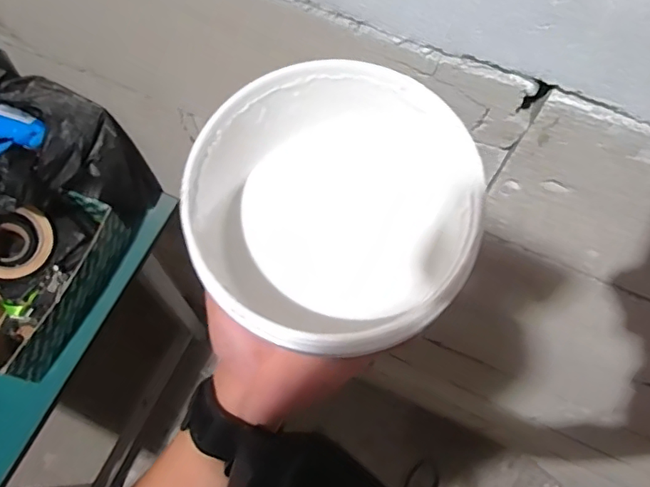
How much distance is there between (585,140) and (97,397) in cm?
147.0

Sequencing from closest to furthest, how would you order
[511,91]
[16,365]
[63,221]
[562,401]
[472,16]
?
1. [472,16]
2. [511,91]
3. [16,365]
4. [63,221]
5. [562,401]

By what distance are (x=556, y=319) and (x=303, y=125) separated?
46.3 cm

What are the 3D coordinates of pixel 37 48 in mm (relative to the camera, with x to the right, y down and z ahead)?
(-326, -222, 609)

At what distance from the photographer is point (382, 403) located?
146.8 centimetres

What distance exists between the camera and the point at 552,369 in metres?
0.80

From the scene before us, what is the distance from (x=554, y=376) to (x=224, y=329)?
64.9 centimetres

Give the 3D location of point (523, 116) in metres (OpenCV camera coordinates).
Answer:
(0.138, -0.088, 0.387)

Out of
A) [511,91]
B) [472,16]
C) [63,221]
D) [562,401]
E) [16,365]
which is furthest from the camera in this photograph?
[562,401]

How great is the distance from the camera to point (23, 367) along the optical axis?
0.67m

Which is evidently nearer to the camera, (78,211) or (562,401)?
(78,211)

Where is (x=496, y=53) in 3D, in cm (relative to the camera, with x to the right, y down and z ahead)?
(10.7, -11.9, 34.7)

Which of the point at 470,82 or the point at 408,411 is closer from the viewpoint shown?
the point at 470,82

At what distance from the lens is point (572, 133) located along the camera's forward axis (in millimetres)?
375

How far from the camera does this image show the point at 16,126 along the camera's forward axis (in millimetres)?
684

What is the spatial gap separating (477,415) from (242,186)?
1.11m

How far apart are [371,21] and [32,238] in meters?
0.61

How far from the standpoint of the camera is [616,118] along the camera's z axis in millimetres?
349

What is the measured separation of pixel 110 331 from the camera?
1481 millimetres

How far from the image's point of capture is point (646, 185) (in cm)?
38.7

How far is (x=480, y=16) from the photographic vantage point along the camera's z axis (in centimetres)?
32.7

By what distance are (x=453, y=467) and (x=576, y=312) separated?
3.021 ft

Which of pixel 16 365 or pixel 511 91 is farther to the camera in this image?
pixel 16 365
